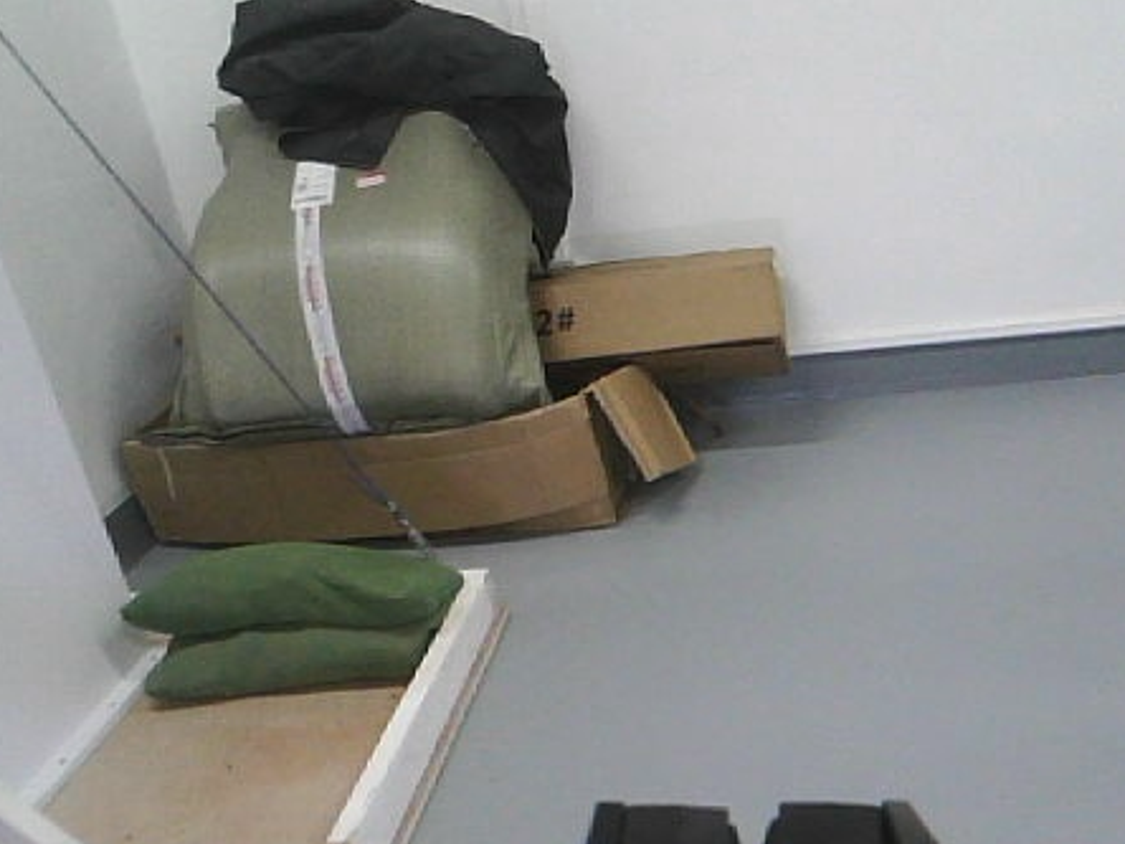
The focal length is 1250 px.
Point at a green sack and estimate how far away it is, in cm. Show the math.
Location: (259, 584)
Edge pixels: (137, 593), (461, 580)
Span in pixels = √((461 - 137)² + (593 - 580)²) = 324 px
True span ≈ 47.2 cm
Depth = focal length × true span / span in pixels = 1250 × 47.2 / 324 = 182.1 cm
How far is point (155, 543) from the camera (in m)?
2.49
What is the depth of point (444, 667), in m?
1.78
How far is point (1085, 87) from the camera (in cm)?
242.3
